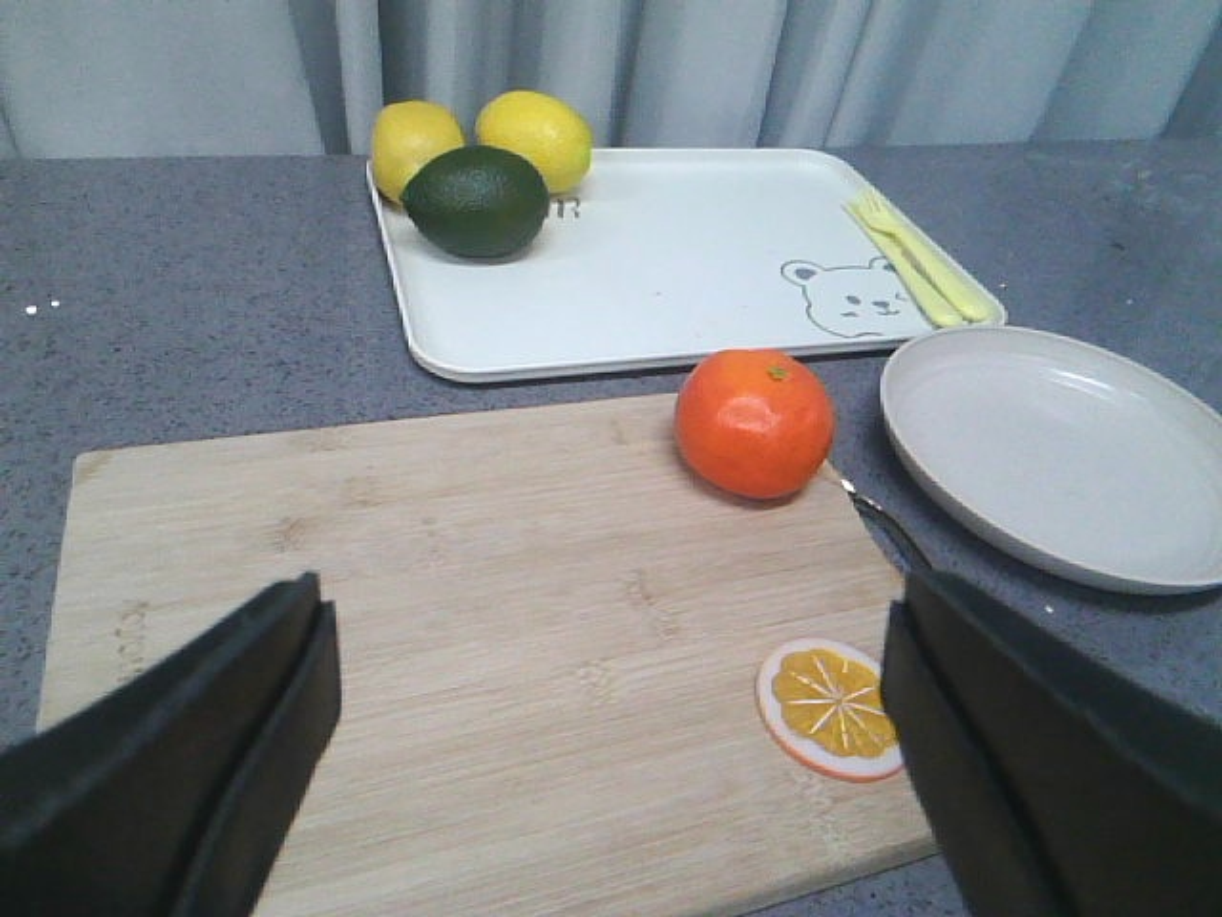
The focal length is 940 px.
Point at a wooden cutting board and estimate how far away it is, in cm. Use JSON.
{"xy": [562, 612], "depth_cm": 36.1}
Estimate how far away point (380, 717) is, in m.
0.315
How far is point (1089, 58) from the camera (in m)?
0.885
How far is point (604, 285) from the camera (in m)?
0.574
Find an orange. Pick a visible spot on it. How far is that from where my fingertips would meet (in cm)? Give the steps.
Where the fingertips would meet: pixel (609, 687), depth ~ 11.6 cm
Orange: pixel (753, 411), depth ~ 40.1 cm
Forward = object depth - fingertip depth = 40.1 - 11.6 = 28.5 cm
Right of the fingertips ~ 6.1 cm
Down from the fingertips ~ -3.6 cm
Total distance = sqrt(forward**2 + right**2 + down**2) = sqrt(28.5**2 + 6.1**2 + (-3.6)**2) = 29.4 cm
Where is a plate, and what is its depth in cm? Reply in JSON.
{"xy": [680, 256], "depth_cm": 61.6}
